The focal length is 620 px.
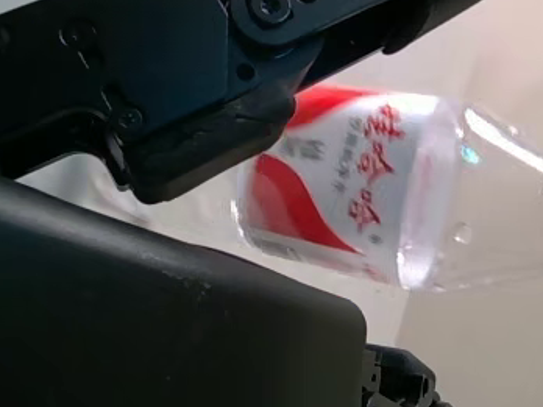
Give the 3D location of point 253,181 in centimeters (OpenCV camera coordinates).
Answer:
(-0.5, -0.7, 18.4)

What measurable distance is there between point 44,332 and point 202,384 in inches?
0.76

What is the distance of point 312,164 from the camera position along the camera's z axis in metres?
0.176

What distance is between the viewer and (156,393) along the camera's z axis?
6.7 centimetres

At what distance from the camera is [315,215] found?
0.585 feet

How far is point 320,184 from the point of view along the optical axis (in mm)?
175

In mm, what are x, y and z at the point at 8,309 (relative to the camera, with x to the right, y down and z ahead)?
(-23, 9, 57)

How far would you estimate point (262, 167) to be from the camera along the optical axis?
0.181 metres

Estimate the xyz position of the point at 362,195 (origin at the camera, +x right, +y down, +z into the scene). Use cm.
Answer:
(2.6, -0.2, 17.2)

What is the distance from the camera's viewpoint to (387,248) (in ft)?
0.572

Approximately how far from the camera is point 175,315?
0.068 metres

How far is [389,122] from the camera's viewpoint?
0.563ft

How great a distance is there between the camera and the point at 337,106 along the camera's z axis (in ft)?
0.580

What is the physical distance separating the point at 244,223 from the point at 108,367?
128 millimetres
